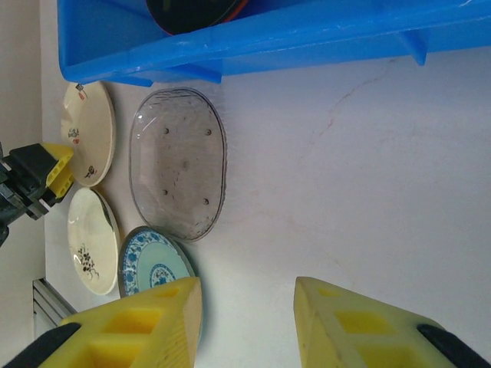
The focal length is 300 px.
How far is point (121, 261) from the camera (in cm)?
37.2
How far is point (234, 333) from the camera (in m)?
0.281
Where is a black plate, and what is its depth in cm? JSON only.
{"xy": [178, 17], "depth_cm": 25.0}
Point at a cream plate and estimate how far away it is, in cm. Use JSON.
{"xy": [93, 226], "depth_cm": 44.2}
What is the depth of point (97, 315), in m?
0.067
